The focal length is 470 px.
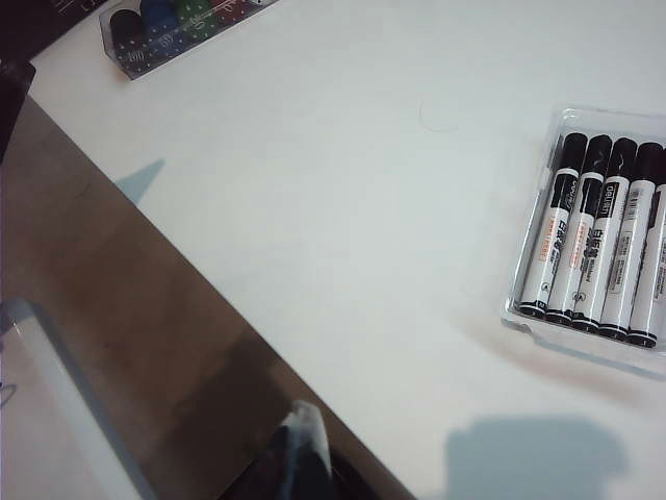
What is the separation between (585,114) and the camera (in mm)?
370

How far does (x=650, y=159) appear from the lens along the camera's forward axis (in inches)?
12.80

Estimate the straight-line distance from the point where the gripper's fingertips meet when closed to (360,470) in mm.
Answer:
242

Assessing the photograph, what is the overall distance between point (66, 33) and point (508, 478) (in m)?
0.713

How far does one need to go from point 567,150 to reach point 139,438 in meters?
0.417

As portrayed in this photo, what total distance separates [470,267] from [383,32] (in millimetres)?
262

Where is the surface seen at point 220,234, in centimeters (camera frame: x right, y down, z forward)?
(-10.7, -1.2, 42.4)

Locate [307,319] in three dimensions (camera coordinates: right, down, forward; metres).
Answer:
(-0.024, 0.055, 0.367)

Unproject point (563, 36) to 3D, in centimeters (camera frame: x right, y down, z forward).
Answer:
(19.1, -18.0, 40.5)

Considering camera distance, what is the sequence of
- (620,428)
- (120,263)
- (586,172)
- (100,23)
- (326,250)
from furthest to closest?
1. (100,23)
2. (120,263)
3. (326,250)
4. (586,172)
5. (620,428)

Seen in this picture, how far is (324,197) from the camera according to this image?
16.10 inches

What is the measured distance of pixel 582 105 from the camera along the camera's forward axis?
37.2 cm

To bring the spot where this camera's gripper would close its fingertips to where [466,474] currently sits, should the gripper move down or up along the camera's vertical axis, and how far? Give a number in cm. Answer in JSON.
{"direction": "down", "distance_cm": 10.2}

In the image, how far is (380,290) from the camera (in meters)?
0.359

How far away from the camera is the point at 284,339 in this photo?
0.365 meters

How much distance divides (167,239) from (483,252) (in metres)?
0.285

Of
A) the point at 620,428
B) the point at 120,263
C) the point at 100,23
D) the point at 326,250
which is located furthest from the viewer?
the point at 100,23

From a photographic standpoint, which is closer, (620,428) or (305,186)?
(620,428)

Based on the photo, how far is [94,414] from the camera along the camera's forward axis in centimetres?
38.7

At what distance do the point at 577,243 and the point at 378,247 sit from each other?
140 mm

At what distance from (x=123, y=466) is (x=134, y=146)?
1.027 ft

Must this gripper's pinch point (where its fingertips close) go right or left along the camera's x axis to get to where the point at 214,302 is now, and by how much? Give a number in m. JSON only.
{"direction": "left", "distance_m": 0.097}

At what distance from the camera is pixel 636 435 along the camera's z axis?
27.8 cm

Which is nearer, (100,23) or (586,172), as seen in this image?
(586,172)

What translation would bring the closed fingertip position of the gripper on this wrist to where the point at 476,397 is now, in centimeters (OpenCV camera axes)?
(9.8, 6.0, 21.4)

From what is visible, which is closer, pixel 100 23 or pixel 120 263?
pixel 120 263

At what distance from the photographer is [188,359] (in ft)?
1.388
